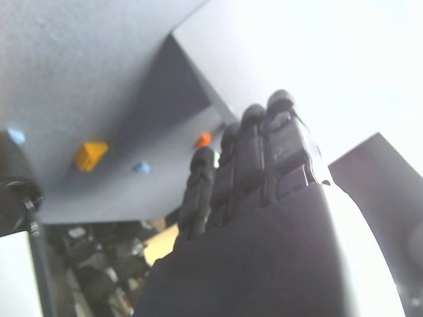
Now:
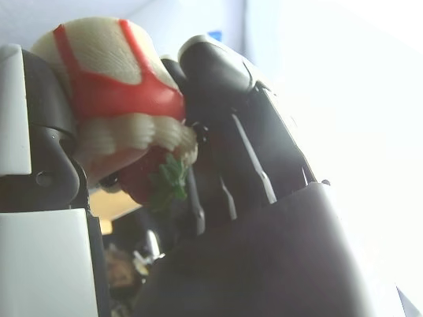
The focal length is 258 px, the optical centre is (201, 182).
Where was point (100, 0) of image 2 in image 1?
out of view
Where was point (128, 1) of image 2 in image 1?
out of view
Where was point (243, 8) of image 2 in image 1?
out of view
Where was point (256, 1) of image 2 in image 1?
out of view
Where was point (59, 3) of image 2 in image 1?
out of view
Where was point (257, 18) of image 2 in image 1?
out of view
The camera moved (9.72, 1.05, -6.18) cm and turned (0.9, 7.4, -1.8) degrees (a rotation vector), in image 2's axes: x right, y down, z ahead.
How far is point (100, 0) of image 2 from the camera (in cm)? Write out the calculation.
In image 1: out of view, so can't triangulate
Estimated depth ≈ 27.6 cm
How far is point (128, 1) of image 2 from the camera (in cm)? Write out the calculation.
In image 1: out of view, so can't triangulate
Estimated depth ≈ 29.4 cm
